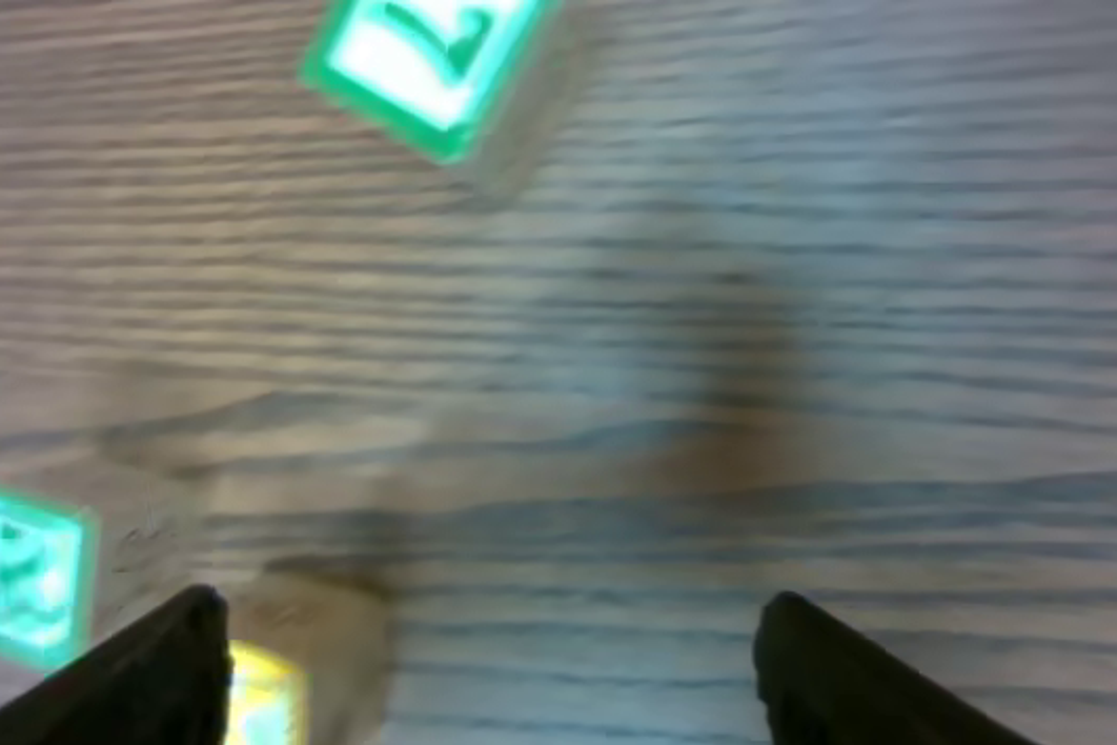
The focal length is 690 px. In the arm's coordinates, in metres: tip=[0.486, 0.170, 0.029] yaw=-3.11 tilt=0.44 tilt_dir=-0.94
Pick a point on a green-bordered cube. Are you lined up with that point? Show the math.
Green-bordered cube: pixel (434, 66)
Going straight down, the gripper lands at: (555, 551)
Gap right in the picture ≈ -0.012 m
Gap up in the picture ≈ 0.077 m
Picture right, in the arm's axes = (cos(yaw), sin(yaw)) = (cos(-3.11), sin(-3.11)) = (-1.000, -0.032)
Picture up, in the arm's axes = (-sin(yaw), cos(yaw)) = (0.032, -1.000)
Move = gap right × picture right + gap up × picture up = -0.012 × (-1.000, -0.032) + 0.077 × (0.032, -1.000) = (0.014, -0.077) m
Goal = tip + move = (0.486, 0.170) + (0.014, -0.077) = (0.500, 0.093) m
Distance to move = √(0.014² + (-0.077)²) = 0.078 m
Lined up (within 0.02 m)? 0.078 ≥ 0.02, so no
